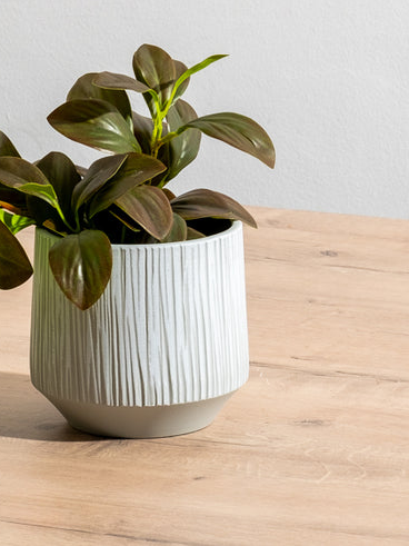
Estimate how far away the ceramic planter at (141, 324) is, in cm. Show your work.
Edge pixels: (29, 329), (248, 329)
Physical size ≈ 13.5 cm
Size in pixels = 248 − 29 = 219 px
Focal length ≈ 2830 px
Distance = focal length × physical size / size in pixels = 2830 × 13.5 / 219 = 174.5 cm
